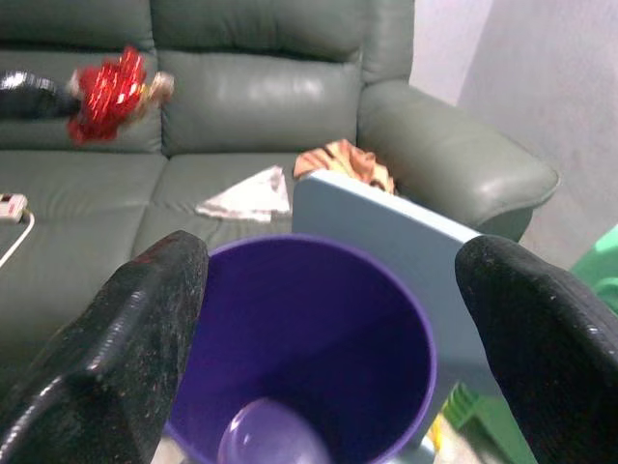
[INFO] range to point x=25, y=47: 91 cm.
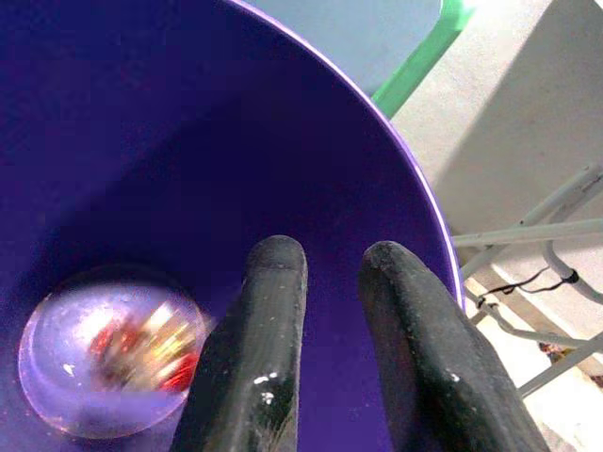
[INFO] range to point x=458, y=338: 6 cm.
